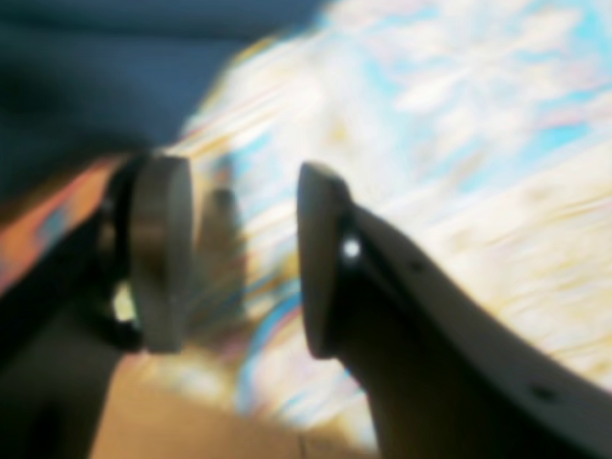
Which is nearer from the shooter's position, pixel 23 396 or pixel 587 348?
pixel 23 396

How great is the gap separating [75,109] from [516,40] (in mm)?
150

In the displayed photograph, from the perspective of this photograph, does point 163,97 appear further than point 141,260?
Yes

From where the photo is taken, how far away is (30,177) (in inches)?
5.25

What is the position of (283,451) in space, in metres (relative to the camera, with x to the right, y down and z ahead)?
(-0.010, 0.089, 0.188)

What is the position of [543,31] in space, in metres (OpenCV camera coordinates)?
(0.079, -0.067, 0.168)

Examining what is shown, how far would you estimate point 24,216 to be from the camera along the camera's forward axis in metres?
0.14

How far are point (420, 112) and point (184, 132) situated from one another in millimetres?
81

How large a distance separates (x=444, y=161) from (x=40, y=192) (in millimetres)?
137

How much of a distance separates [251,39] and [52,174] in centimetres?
7.8

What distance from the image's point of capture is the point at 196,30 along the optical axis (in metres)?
0.14

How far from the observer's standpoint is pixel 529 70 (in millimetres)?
170

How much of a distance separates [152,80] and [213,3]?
3.1 cm

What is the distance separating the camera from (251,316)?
0.17m

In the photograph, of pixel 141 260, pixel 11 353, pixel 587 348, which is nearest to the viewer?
pixel 11 353

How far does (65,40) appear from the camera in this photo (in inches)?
5.47

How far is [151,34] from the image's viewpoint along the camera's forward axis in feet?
0.47

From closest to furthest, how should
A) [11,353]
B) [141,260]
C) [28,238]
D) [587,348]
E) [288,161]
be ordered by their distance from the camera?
1. [11,353]
2. [141,260]
3. [28,238]
4. [288,161]
5. [587,348]

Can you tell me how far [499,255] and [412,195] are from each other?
41 mm

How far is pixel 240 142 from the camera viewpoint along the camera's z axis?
0.515 ft

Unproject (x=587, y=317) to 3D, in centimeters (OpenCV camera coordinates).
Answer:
(10.6, 3.3, 19.6)

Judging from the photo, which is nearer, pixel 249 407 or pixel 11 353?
pixel 11 353

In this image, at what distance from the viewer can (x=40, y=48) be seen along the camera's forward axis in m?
0.14
